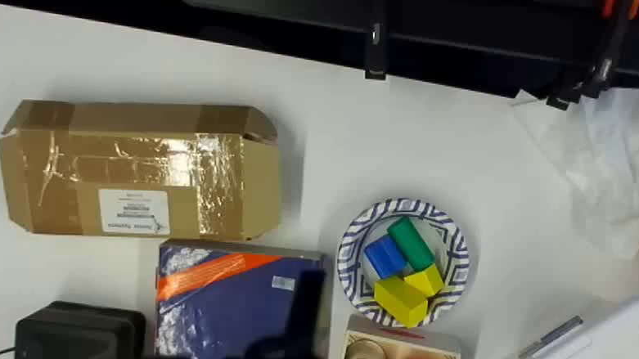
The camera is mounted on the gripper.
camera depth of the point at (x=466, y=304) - 27.9 in
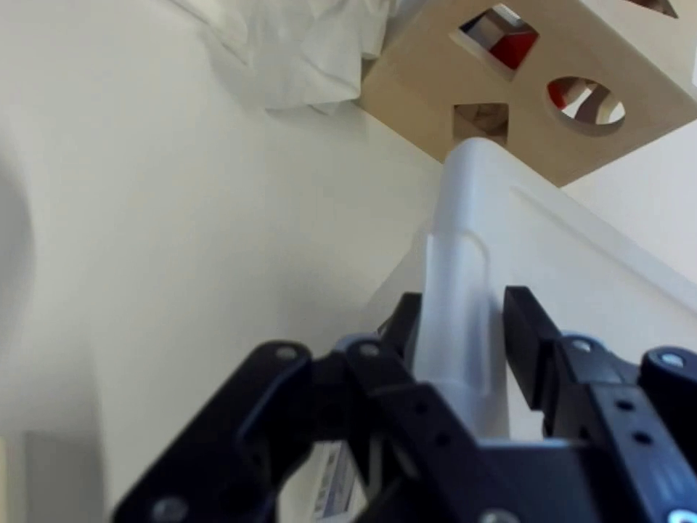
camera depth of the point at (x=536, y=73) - 10.4 in
